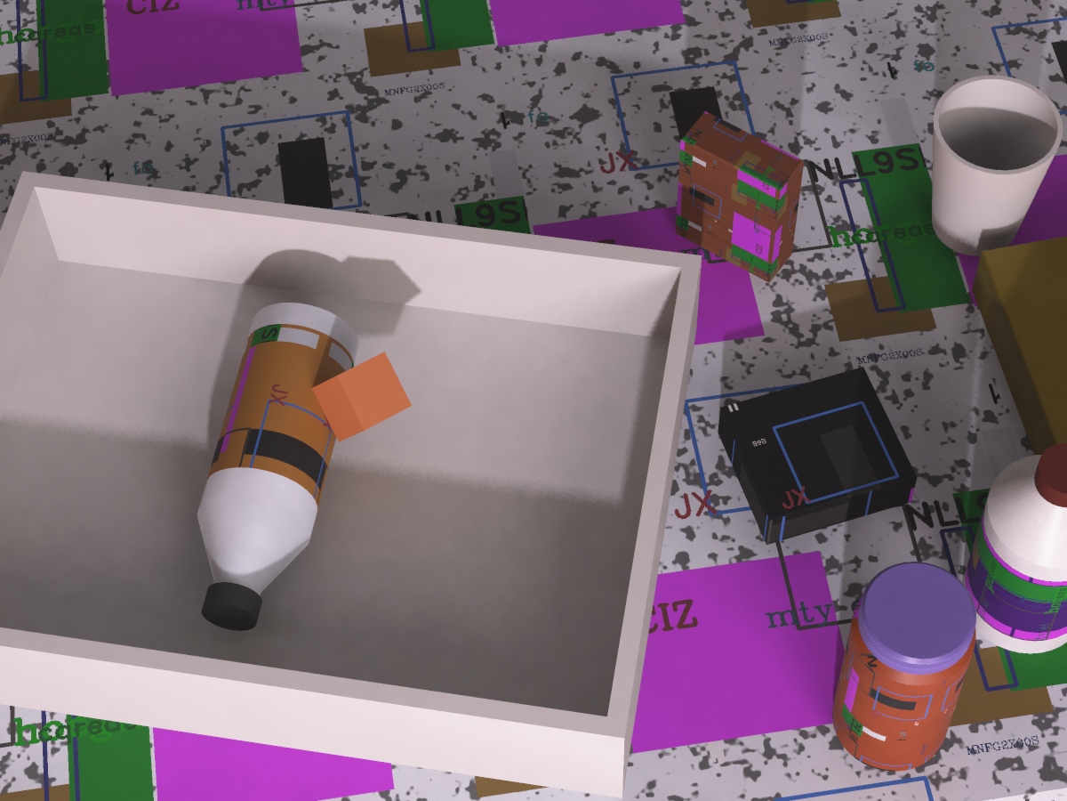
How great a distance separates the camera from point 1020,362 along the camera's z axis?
1.272 metres

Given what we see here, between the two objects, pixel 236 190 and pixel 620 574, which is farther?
pixel 236 190

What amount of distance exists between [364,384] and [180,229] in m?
0.175

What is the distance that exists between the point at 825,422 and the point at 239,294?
36.1 cm

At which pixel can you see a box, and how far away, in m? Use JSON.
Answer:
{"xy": [815, 455], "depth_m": 1.247}

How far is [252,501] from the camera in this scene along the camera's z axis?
1195 millimetres

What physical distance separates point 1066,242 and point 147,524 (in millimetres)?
556

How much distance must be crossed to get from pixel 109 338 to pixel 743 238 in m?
0.382

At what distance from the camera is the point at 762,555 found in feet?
4.086

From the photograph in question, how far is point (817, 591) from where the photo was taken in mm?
1233

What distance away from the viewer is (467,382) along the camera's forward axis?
130.8 centimetres

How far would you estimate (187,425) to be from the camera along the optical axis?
1.296 metres

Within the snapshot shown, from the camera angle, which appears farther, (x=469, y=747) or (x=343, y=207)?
(x=343, y=207)

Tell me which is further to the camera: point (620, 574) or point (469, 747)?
point (620, 574)

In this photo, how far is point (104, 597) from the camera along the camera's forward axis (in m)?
1.236

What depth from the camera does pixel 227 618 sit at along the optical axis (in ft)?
3.918

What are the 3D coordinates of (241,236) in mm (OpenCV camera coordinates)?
(-171, -96, 1309)

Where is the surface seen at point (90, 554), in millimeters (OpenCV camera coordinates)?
(-248, 86, 1251)

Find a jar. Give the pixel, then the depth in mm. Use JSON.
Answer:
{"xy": [904, 666], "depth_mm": 1072}
